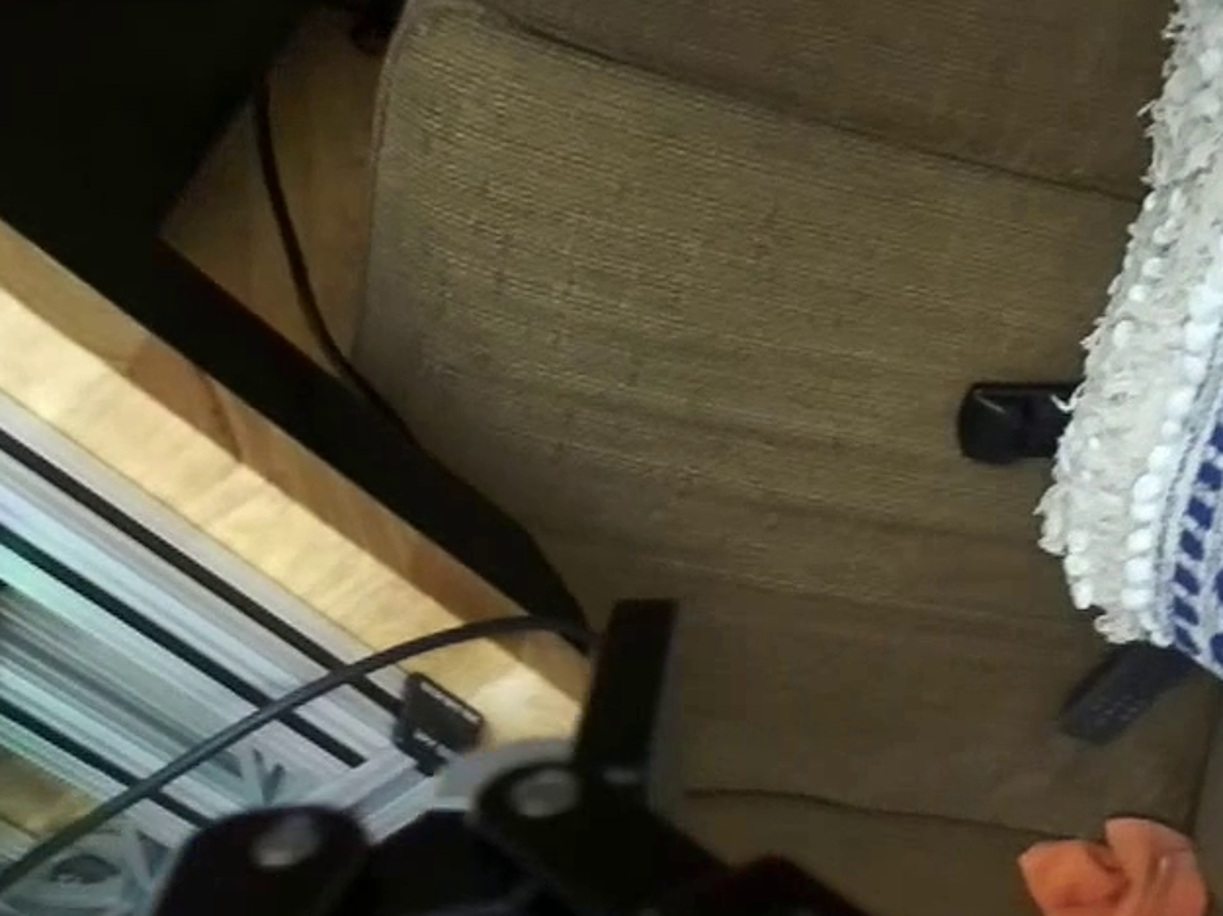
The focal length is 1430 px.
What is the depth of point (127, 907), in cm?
60.4
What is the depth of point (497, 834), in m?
0.110
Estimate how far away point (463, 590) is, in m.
0.580
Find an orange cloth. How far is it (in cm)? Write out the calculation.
Location: (1120, 893)
Edges: (1033, 901), (1207, 889)
Span in pixels = √((1207 − 1033)² + (901 − 889)²) = 174 px
Actual span ≈ 13.9 cm
Depth = focal length × actual span / span in pixels = 1430 × 13.9 / 174 = 114.2 cm
